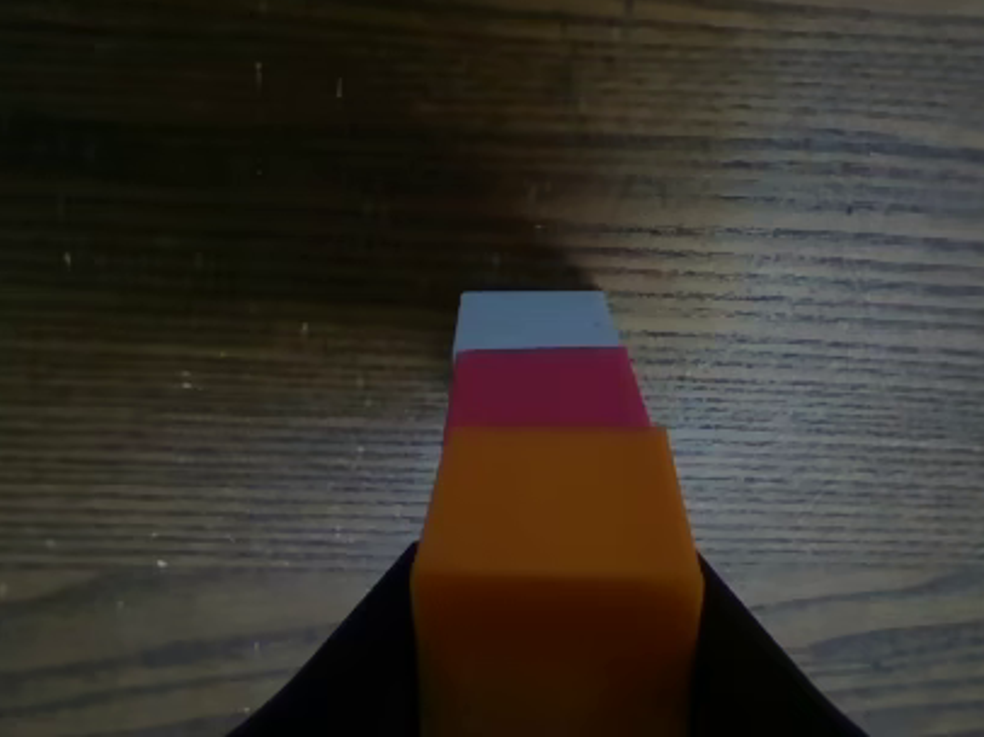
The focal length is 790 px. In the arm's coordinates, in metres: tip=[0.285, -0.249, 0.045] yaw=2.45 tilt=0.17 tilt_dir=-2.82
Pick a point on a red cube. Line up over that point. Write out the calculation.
Red cube: pixel (541, 389)
Where the gripper would land: (547, 592)
Error right in the image ≈ 0.000 m
Error up in the image ≈ 0.020 m
Image right, in the arm's axes = (cos(yaw), sin(yaw)) = (cos(2.45), sin(2.45)) = (-0.770, 0.638)
Image up, in the arm's axes = (-sin(yaw), cos(yaw)) = (-0.638, -0.770)
Move = error right × image right + error up × image up = 0.000 × (-0.770, 0.638) + 0.020 × (-0.638, -0.770) = (-0.013, -0.015) m
New position = tip + move = (0.285, -0.249) + (-0.013, -0.015) = (0.272, -0.264) m
Distance to move = √((-0.013)² + (-0.015)²) = 0.01985 m
Lined up before the move (within 0.02 m)? 0.01985 < 0.02, so yes
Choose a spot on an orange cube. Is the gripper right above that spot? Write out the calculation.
Orange cube: pixel (558, 544)
Where the gripper would land: (547, 592)
Error right in the image ≈ 0.000 m
Error up in the image ≈ 0.018 m
Image right, in the arm's axes = (cos(yaw), sin(yaw)) = (cos(2.45), sin(2.45)) = (-0.770, 0.638)
Image up, in the arm's axes = (-sin(yaw), cos(yaw)) = (-0.638, -0.770)
Move = error right × image right + error up × image up = 0.000 × (-0.770, 0.638) + 0.018 × (-0.638, -0.770) = (-0.011, -0.014) m
New position = tip + move = (0.285, -0.249) + (-0.011, -0.014) = (0.274, -0.263) m
Distance to move = √((-0.011)² + (-0.014)²) = 0.018 m
Lined up (within 0.02 m)? 0.018 < 0.02, so yes
